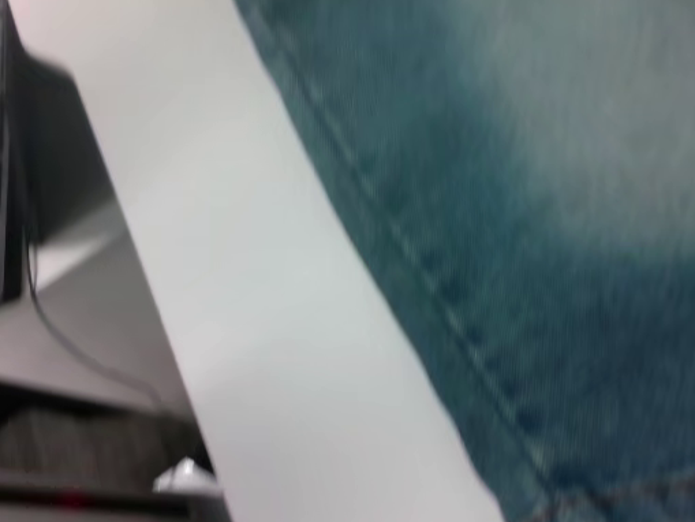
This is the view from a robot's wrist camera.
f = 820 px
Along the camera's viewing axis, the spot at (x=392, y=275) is 31 cm out.
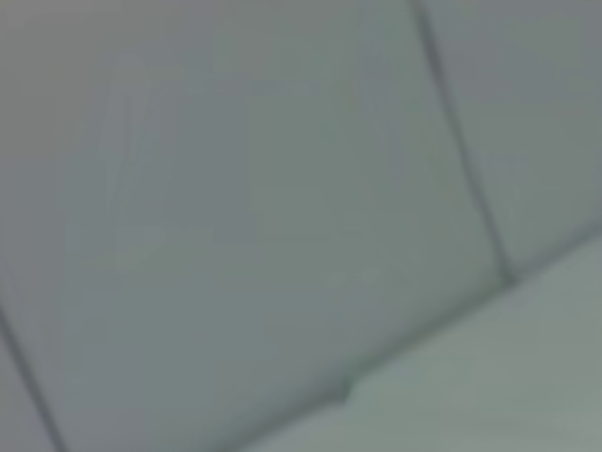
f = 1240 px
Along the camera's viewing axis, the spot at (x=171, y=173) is 91 cm out.
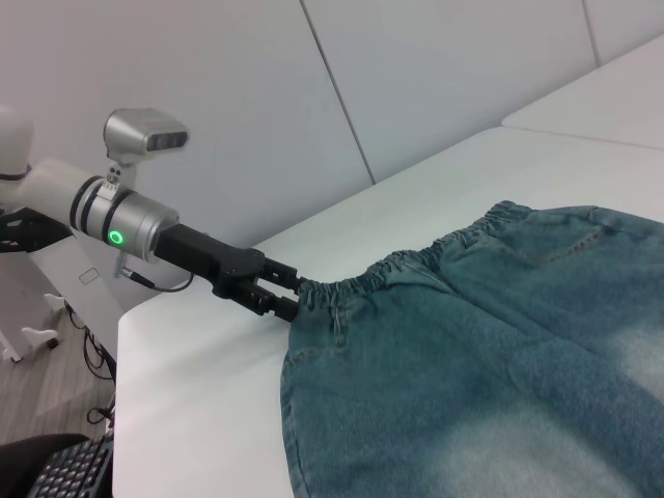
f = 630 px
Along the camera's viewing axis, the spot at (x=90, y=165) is 81 cm out.
